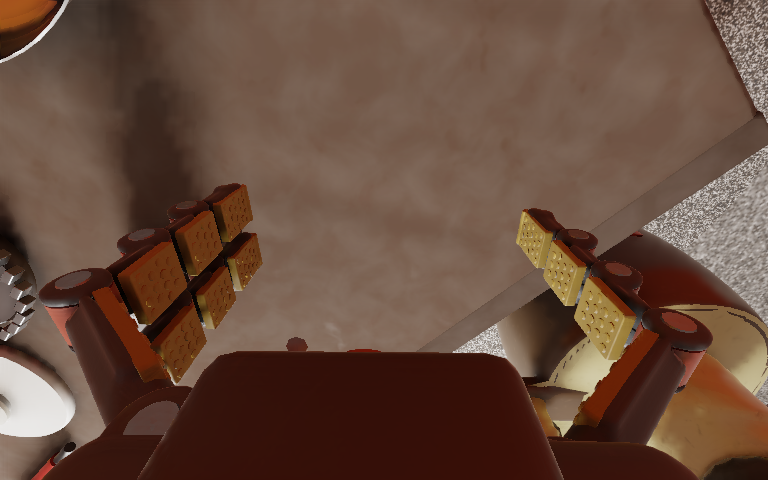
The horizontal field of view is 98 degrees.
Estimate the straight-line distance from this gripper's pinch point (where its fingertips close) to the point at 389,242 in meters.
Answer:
0.208

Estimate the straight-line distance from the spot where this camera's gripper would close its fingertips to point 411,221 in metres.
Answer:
0.198

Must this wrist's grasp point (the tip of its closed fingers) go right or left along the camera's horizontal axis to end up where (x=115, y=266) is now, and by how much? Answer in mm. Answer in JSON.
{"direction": "left", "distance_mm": 78}

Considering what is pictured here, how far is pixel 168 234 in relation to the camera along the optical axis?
0.370 ft

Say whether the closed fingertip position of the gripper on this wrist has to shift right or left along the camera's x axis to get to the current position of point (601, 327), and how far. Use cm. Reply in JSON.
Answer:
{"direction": "right", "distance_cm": 6.7}

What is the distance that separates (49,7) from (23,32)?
0.028m

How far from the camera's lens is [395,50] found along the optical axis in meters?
0.288

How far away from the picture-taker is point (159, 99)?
12.20 inches

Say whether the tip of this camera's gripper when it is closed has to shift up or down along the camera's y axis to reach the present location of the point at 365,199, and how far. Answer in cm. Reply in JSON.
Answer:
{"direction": "up", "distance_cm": 3.5}

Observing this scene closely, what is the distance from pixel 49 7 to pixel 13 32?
0.038 metres

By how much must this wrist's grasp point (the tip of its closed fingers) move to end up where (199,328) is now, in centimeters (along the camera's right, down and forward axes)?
(-6.9, 4.0, -4.5)

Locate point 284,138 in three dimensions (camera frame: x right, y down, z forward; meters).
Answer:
(-0.097, -0.099, 0.324)

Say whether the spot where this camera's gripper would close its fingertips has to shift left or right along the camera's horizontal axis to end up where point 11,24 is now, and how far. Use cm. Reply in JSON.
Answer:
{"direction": "left", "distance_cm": 29.7}

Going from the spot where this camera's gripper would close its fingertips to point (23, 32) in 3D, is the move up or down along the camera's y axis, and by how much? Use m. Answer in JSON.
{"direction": "up", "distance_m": 0.154}

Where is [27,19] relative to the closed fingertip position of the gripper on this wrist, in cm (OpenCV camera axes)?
(-28.2, -16.6, 9.4)

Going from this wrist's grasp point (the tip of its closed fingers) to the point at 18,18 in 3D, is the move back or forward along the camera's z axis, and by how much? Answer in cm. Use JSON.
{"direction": "forward", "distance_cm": 9.5}

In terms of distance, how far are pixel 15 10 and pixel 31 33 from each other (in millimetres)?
40

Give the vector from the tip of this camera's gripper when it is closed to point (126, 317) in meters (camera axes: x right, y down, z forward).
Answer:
(-0.059, 0.025, -0.093)

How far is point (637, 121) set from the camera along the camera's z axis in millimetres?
311

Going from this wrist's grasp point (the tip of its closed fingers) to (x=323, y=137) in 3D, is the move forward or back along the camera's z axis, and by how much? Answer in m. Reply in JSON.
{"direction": "forward", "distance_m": 0.155}
